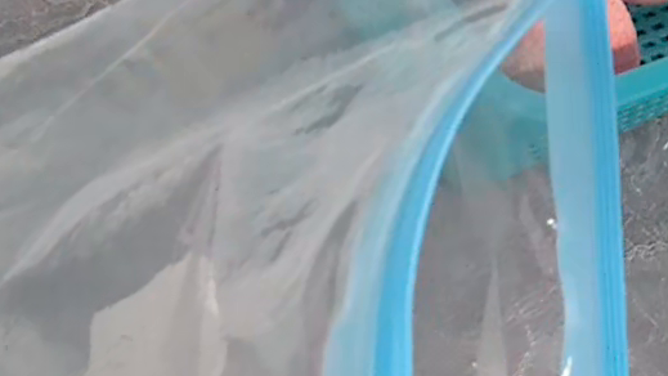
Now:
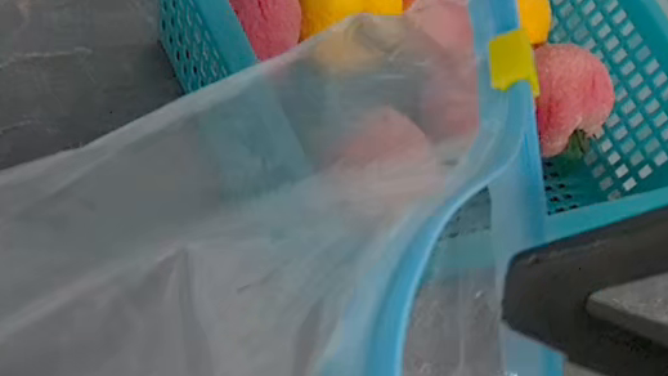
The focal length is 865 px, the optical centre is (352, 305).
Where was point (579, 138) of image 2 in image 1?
out of view
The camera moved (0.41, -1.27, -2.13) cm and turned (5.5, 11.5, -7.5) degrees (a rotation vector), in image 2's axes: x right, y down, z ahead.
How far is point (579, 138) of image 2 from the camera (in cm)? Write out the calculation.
Match in image 1: out of view, so can't triangulate
Depth ≈ 61.0 cm
